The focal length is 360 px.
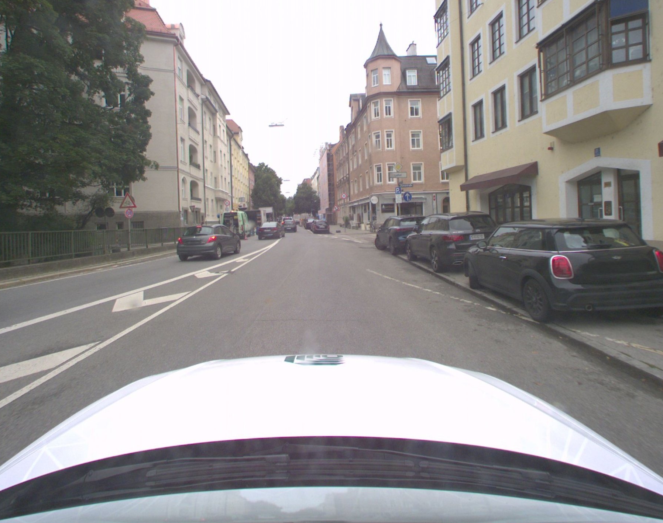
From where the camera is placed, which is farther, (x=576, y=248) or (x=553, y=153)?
(x=553, y=153)

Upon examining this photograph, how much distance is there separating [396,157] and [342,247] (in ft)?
65.6

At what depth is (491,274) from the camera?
696 centimetres

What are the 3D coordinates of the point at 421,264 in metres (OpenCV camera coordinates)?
(2.86, 0.06, 11.94)

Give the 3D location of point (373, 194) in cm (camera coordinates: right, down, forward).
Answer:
(431, -702, 3747)

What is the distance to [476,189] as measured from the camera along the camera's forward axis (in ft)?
61.1

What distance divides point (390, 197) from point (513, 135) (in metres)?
22.1

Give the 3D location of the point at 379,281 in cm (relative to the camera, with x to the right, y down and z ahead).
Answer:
(114, 44, 900)

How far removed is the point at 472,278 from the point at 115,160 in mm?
16649

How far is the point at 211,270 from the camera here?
11404 millimetres

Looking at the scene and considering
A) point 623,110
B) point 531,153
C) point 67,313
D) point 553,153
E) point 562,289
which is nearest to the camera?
point 562,289

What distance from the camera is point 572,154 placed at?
39.8ft

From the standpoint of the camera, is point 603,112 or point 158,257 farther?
point 158,257

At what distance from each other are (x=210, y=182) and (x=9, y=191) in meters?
28.3

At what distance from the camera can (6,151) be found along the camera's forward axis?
13.7m

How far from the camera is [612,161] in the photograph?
10.6 metres

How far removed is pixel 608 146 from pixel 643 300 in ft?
26.4

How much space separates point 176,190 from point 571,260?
31949mm

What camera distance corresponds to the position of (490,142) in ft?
55.3

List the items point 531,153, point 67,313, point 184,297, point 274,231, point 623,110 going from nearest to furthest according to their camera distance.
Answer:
point 67,313 < point 184,297 < point 623,110 < point 531,153 < point 274,231

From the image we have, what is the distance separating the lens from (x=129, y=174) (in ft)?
61.1

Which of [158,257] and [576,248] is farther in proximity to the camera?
[158,257]

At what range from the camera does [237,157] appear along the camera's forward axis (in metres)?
66.6
